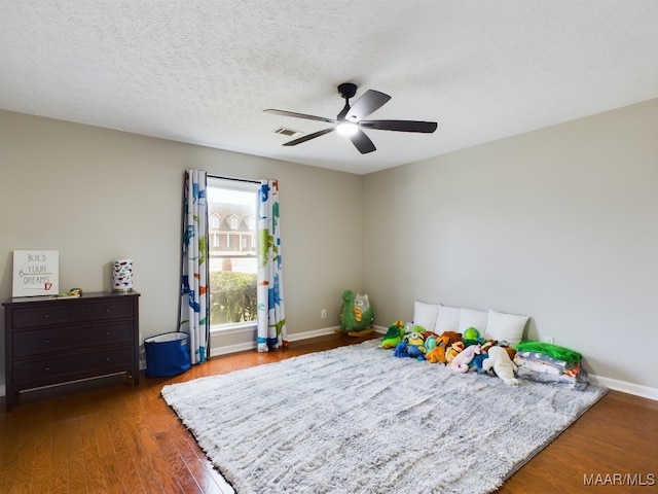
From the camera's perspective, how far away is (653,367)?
296 cm

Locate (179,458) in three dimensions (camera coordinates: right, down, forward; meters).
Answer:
(-0.94, 1.33, 2.18)

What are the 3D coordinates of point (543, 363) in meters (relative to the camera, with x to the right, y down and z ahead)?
(2.00, 1.09, 3.23)

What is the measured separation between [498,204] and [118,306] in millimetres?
4133

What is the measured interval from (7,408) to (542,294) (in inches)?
194

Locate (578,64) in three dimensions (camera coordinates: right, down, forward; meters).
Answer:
(1.71, -1.25, 2.37)

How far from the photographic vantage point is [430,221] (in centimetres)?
473

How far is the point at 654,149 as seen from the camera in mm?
2957

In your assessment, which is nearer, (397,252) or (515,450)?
(515,450)

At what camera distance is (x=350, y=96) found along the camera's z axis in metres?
2.71

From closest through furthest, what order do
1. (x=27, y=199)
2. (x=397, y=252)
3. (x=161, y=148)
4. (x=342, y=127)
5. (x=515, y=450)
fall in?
(x=515, y=450) < (x=342, y=127) < (x=27, y=199) < (x=161, y=148) < (x=397, y=252)

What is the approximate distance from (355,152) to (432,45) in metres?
2.28

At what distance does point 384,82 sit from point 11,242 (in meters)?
3.51

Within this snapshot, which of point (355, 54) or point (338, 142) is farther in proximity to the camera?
point (338, 142)

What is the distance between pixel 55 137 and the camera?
330 centimetres

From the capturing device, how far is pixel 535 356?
3.30 m

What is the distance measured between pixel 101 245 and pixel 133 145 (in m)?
1.11

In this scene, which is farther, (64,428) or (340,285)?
(340,285)

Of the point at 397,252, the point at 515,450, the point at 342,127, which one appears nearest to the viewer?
the point at 515,450

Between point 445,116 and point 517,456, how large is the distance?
9.14 feet

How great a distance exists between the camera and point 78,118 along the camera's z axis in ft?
10.9

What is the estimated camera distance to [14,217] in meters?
3.12

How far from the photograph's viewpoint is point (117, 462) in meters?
2.13
